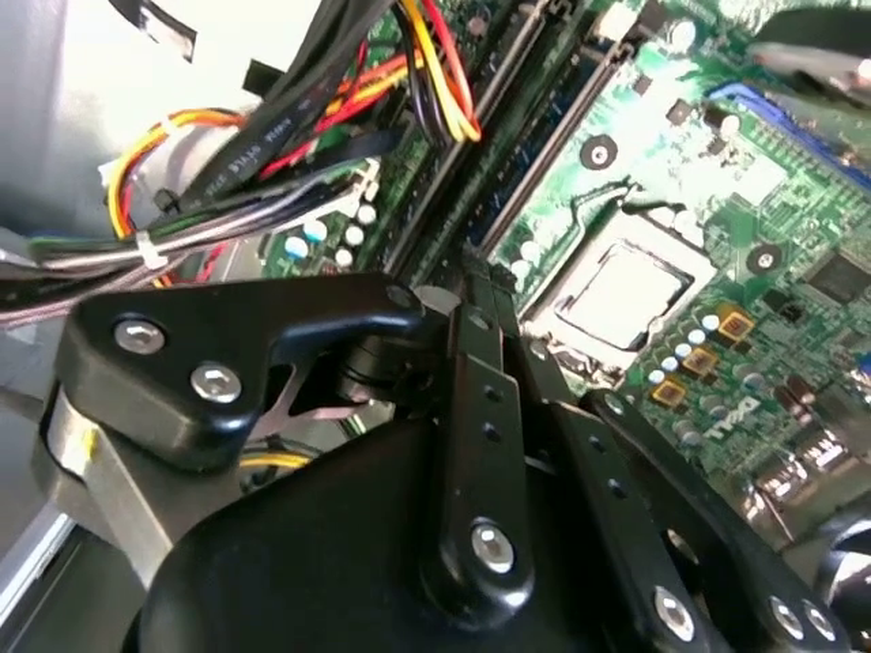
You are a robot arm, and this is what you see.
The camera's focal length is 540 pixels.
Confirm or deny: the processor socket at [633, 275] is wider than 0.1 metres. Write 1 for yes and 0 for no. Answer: 0
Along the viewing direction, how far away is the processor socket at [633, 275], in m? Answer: About 0.188 metres.
